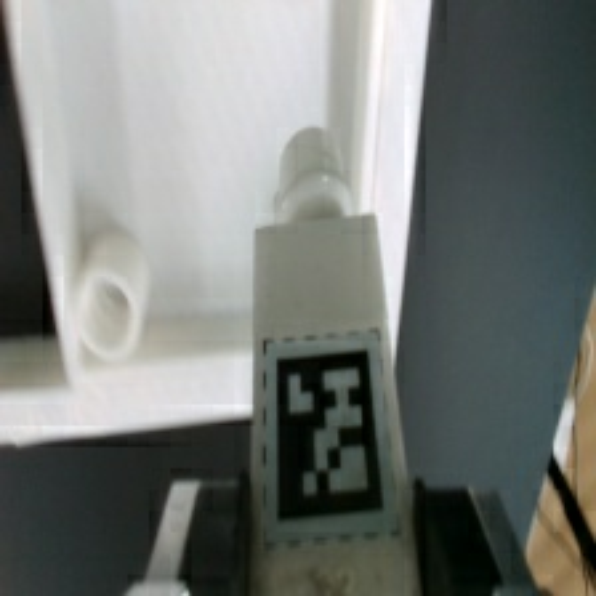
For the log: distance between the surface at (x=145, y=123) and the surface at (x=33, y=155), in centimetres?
5.7 cm
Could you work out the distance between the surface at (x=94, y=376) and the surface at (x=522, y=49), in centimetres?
25.9 cm
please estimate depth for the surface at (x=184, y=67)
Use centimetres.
21.6 cm
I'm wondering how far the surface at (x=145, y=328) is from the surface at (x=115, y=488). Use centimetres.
9.0 cm
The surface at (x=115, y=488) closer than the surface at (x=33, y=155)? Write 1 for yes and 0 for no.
0
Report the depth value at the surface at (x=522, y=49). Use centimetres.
23.4 cm
